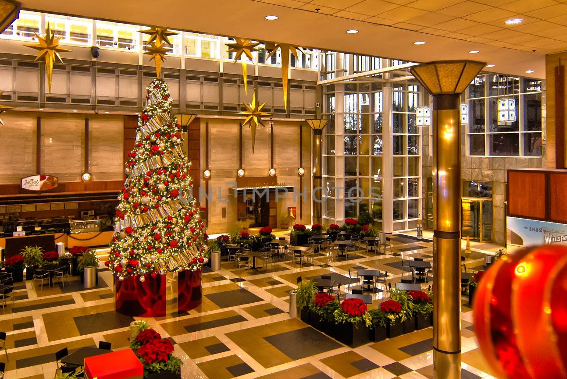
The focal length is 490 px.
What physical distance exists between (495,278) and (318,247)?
17046 millimetres

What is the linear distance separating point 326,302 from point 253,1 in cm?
662

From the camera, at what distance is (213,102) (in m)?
21.4

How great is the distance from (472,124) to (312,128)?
714 cm

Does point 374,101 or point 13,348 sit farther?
point 374,101

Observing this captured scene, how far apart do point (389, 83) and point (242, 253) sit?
11.1m

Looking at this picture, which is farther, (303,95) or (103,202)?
(303,95)

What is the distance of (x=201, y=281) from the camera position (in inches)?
527

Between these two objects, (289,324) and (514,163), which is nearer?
(289,324)

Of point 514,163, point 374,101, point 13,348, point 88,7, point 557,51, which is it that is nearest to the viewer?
point 88,7

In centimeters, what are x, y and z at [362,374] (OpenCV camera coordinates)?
(129, 302, 796)

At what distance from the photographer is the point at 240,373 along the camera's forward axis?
8.00 meters

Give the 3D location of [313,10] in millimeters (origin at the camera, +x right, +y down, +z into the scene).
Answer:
(321, -1902, 5207)

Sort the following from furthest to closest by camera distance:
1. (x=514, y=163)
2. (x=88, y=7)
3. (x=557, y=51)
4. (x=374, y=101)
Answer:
1. (x=374, y=101)
2. (x=514, y=163)
3. (x=557, y=51)
4. (x=88, y=7)

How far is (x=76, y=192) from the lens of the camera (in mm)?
18434

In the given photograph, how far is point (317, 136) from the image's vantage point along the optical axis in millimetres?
22502

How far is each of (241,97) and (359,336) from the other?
15001 millimetres

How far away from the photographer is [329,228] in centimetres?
1928

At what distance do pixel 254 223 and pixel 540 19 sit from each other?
1872 centimetres

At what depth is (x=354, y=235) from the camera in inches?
718

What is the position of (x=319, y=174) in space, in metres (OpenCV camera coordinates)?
(1.70, -0.71, 22.81)

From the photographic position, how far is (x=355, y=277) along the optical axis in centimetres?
1415

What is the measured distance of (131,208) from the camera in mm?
10448
